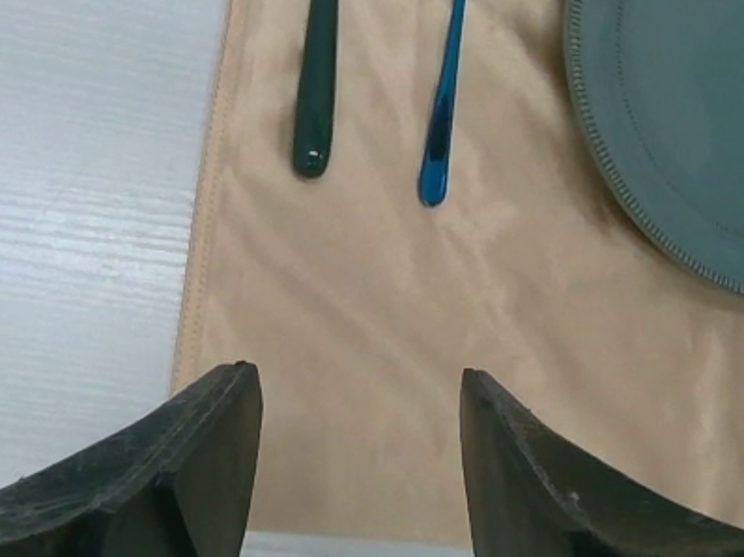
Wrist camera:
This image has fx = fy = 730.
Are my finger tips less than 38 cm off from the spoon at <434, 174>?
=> Yes
